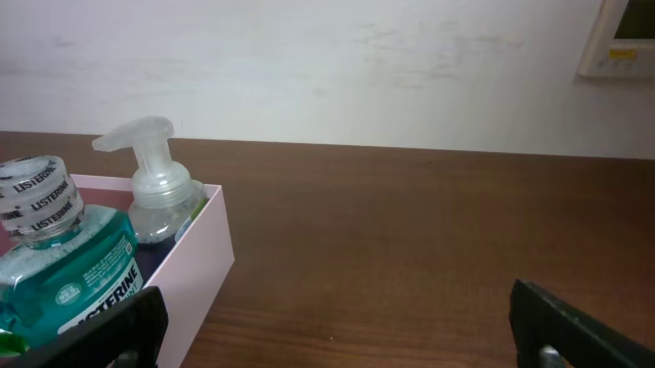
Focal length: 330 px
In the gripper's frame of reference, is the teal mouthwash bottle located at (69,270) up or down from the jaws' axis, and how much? down by 3.8 centimetres
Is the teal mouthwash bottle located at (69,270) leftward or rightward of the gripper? left
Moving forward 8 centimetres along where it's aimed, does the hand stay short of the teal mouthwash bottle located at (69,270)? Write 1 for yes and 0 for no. 0
